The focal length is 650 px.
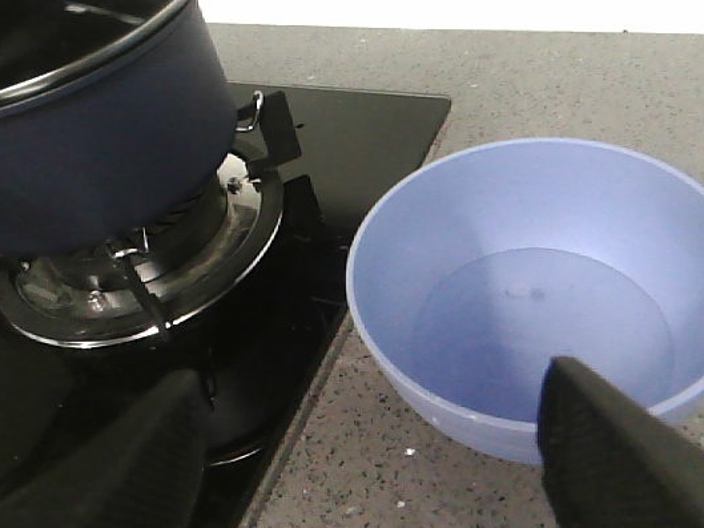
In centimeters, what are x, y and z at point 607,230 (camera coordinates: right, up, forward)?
(11.8, 1.5, 29.7)

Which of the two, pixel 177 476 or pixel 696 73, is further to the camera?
pixel 696 73

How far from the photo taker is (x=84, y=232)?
0.308m

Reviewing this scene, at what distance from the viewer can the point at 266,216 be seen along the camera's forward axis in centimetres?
38.2

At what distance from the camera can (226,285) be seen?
1.157 feet

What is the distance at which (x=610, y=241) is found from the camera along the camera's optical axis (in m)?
0.297

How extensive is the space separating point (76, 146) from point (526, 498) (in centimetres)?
23.2

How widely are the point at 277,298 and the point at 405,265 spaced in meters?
0.086

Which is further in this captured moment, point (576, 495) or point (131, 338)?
point (131, 338)

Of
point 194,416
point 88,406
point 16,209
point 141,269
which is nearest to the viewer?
point 194,416

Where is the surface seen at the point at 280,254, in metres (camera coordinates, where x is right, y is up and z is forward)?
(-0.041, 0.005, 0.375)

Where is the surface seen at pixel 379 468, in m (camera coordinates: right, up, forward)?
(0.004, -0.031, 0.100)

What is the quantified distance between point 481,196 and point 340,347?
10.1 centimetres

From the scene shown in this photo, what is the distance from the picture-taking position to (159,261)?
1.153ft

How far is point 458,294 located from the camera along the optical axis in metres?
0.314

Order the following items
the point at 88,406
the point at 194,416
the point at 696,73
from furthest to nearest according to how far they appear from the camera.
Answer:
1. the point at 696,73
2. the point at 88,406
3. the point at 194,416

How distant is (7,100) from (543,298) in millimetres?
243

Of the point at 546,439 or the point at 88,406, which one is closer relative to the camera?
the point at 546,439

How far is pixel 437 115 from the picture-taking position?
17.41 inches

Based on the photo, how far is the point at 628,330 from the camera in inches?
10.98

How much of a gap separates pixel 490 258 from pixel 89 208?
19.0 centimetres

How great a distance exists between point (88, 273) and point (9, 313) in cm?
5.3

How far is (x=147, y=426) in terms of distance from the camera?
96 millimetres
